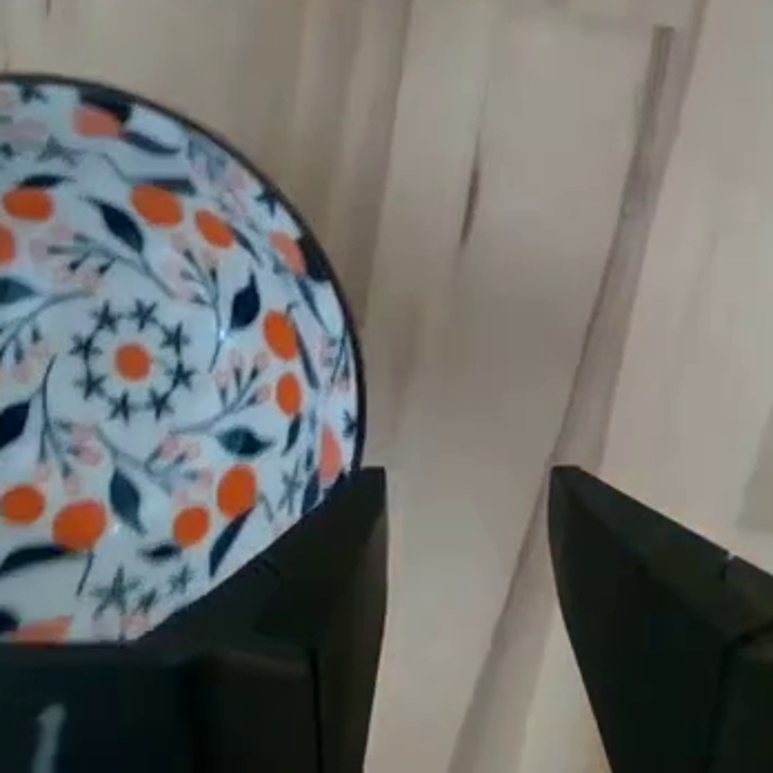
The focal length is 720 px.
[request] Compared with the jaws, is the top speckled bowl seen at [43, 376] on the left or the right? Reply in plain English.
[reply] The lateral correction needed for the top speckled bowl seen at [43, 376] is to the left.
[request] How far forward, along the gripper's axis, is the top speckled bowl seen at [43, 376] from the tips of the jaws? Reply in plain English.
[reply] Along the gripper's pointing direction, the top speckled bowl seen at [43, 376] lies ahead of the fingertips by 7.1 centimetres.
